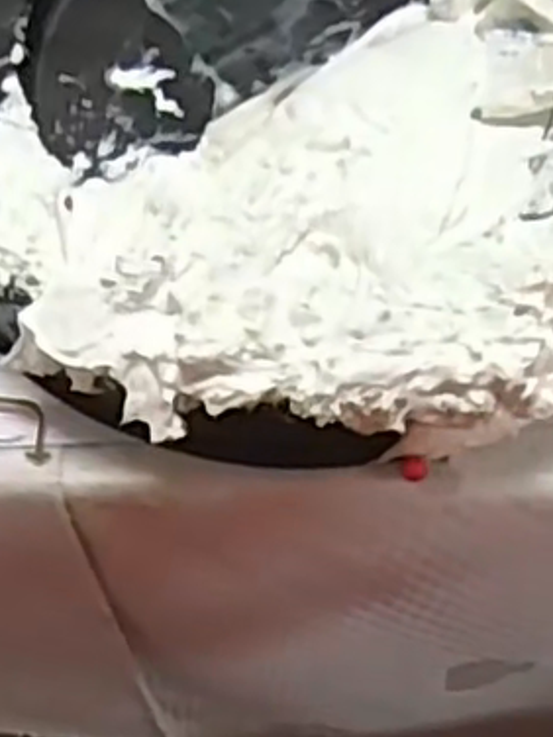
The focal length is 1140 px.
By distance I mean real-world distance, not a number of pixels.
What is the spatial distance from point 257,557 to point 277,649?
0.289 feet

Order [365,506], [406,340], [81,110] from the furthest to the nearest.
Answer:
[81,110] → [365,506] → [406,340]

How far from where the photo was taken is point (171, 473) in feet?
1.218

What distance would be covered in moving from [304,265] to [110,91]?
0.359 feet

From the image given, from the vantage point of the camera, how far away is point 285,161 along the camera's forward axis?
0.375m

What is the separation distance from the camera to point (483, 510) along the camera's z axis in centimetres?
36.5

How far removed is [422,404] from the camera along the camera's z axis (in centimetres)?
33.4

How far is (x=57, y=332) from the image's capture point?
347mm

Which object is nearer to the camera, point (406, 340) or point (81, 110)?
point (406, 340)

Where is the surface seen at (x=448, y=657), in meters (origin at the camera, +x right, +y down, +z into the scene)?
(0.077, 0.130, 0.503)

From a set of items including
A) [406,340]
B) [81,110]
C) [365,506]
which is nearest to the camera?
[406,340]

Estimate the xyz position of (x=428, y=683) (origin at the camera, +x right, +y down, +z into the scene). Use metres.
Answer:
(0.072, 0.149, 0.528)

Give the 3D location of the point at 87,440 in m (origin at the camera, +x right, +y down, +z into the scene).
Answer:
(-0.062, 0.024, 0.379)

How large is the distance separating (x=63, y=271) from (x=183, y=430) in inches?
2.42

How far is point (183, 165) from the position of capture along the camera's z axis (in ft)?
1.254

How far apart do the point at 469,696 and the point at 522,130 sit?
0.294 meters

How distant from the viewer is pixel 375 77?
0.393 metres

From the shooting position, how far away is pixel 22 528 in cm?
38.4

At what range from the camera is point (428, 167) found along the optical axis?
0.380 meters

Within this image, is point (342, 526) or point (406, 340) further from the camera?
point (342, 526)

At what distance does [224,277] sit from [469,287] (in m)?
0.074

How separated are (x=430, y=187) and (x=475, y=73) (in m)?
0.050

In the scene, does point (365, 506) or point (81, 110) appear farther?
point (81, 110)
